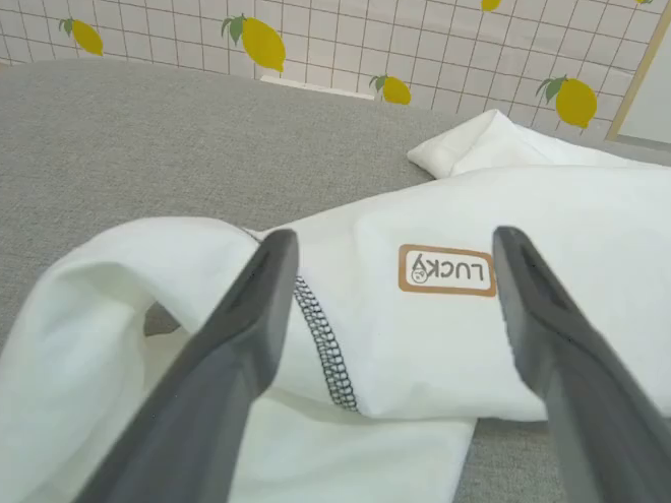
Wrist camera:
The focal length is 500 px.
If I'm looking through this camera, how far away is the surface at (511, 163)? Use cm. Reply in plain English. The estimated depth of the surface at (511, 163) from the camera is 28.7 cm.
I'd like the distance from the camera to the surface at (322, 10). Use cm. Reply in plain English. The z-distance from the camera to the surface at (322, 10) is 85.0 cm.
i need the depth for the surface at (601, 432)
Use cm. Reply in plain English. The surface at (601, 432) has a depth from the camera of 6.3 cm.
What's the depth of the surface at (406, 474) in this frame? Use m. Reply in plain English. The surface at (406, 474) is at a depth of 0.181 m.
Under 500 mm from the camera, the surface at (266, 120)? yes
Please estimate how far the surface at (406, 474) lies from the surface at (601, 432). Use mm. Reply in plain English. Straight-line distance, the surface at (406, 474) to the surface at (601, 432): 131 mm.
